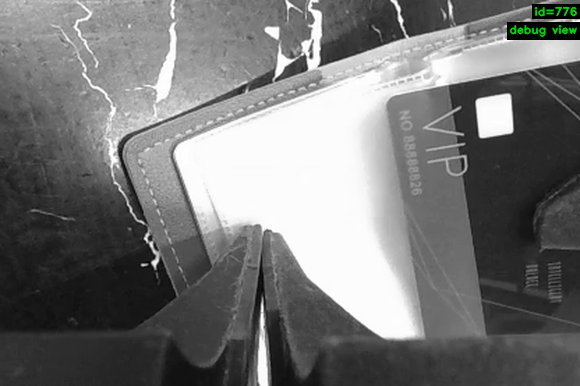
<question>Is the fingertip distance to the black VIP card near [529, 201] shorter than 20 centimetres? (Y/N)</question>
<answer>Y</answer>
